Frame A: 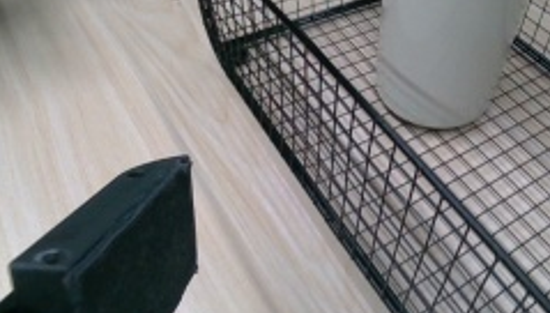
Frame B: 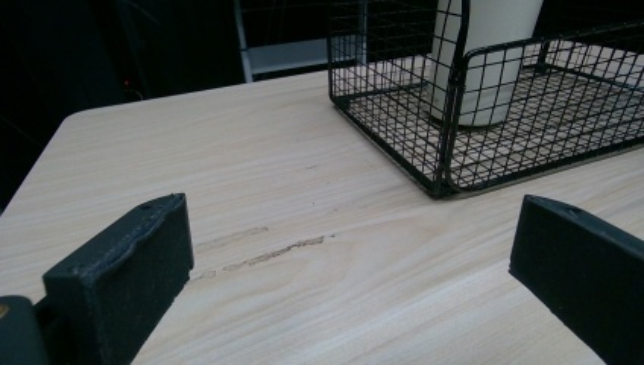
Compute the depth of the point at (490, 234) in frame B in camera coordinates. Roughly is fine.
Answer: 20 centimeters or so.
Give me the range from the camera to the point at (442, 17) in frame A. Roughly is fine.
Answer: Looks like 24 centimeters.
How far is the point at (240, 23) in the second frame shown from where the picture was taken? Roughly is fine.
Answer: Approximately 140 centimeters.
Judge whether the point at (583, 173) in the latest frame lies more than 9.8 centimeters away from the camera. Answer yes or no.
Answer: yes
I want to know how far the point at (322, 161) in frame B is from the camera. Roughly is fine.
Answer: Approximately 28 centimeters.
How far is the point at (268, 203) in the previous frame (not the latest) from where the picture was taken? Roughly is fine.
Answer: I'd say 28 centimeters.
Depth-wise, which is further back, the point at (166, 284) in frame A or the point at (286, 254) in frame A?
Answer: The point at (286, 254) in frame A is farther.
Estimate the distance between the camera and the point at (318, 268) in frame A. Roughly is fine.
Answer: 25 centimeters.
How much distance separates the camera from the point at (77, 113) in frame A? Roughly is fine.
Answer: Maybe 34 centimeters.
